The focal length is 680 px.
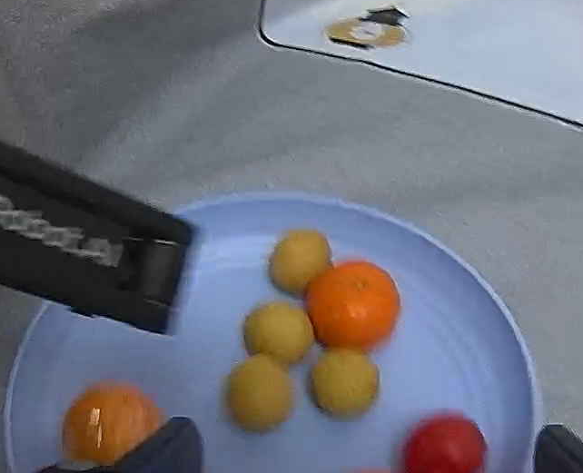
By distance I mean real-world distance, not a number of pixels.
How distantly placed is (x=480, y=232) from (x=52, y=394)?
214 millimetres

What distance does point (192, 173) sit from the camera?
36.9 cm

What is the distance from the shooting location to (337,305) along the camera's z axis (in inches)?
10.46

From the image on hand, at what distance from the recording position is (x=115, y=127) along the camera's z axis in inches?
14.77

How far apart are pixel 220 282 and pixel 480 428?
129 mm

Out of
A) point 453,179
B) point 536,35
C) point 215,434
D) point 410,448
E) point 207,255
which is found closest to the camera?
point 410,448

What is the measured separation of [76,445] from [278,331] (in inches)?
3.54

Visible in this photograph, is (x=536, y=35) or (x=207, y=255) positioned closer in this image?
(x=207, y=255)

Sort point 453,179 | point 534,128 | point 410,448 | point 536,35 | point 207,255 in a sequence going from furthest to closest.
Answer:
point 536,35 > point 534,128 > point 453,179 > point 207,255 > point 410,448

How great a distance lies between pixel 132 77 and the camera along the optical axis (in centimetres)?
36.9

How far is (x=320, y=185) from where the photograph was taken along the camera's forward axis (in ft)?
1.172

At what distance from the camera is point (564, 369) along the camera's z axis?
27.2 centimetres

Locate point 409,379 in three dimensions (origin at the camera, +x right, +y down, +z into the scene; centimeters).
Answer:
(4.6, 5.6, 26.1)

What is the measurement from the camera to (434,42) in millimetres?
474

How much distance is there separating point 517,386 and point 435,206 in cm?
12.6

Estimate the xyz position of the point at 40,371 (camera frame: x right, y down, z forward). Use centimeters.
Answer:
(-10.1, 5.2, 25.4)

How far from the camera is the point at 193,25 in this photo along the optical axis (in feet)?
1.302

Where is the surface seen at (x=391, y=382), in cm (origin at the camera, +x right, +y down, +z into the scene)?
(3.9, 5.7, 26.1)

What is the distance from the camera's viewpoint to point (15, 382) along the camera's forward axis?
0.790 ft

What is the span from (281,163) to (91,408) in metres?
0.190

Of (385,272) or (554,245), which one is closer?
(385,272)

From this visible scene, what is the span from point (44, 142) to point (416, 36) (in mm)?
281
